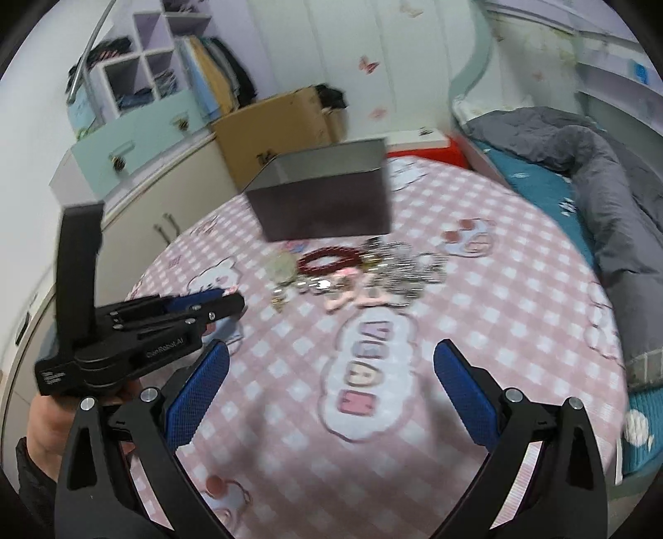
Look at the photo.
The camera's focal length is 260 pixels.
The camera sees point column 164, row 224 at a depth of 763 millimetres.
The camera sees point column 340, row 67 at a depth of 1234 millimetres.
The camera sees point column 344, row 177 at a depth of 207 millimetres.
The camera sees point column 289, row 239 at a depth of 277 millimetres.
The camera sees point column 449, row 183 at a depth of 277 millimetres.
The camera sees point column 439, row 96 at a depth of 1263 millimetres.
